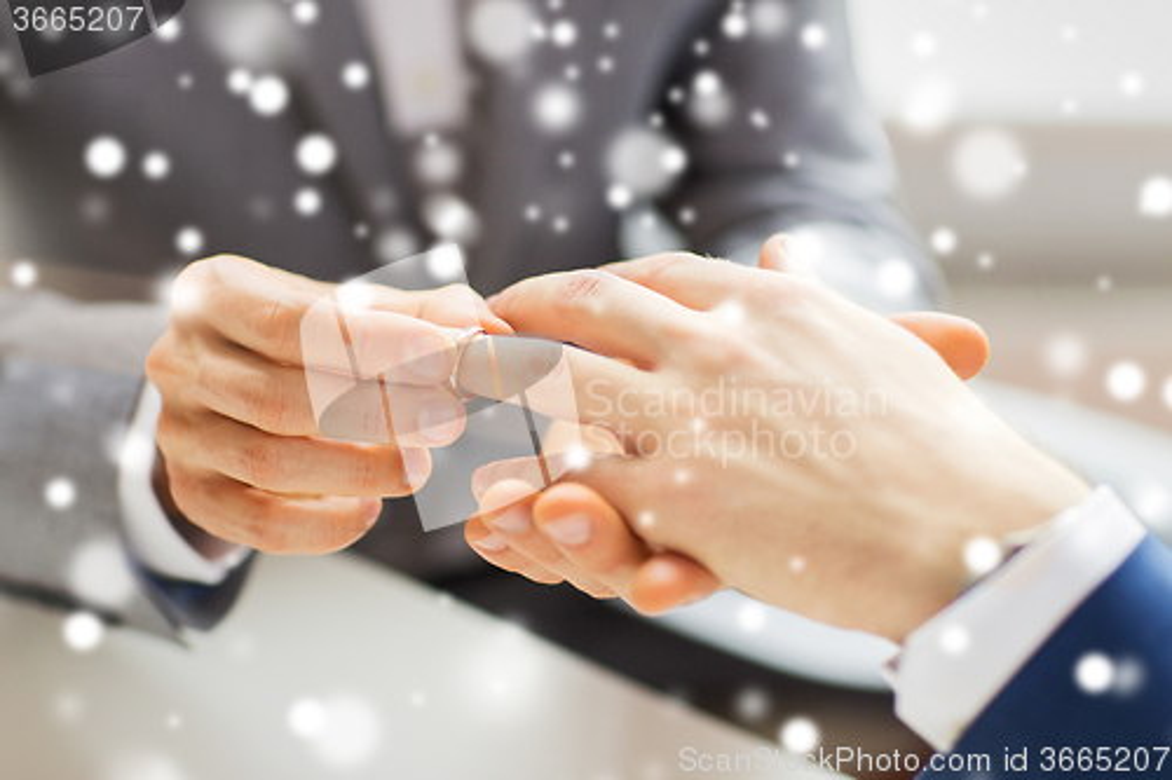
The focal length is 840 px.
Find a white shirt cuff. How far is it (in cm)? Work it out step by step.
Pixel: (1006, 619)
Endpoints: (903, 720), (1126, 507)
Span in the image = √((1126 − 903)² + (720 − 507)²) = 308 px
Physical span ≈ 7.6 cm
Depth = focal length × physical span / span in the image = 840 × 7.6 / 308 = 20.7 cm
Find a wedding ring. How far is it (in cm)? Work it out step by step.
Pixel: (460, 361)
Endpoints: (458, 399), (467, 329)
Span in the image = √((467 − 458)² + (399 − 329)²) = 71 px
Physical span ≈ 2.1 cm
Depth = focal length × physical span / span in the image = 840 × 2.1 / 71 = 24.8 cm
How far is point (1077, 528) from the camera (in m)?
0.209
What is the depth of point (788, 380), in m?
0.252
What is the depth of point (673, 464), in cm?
24.2
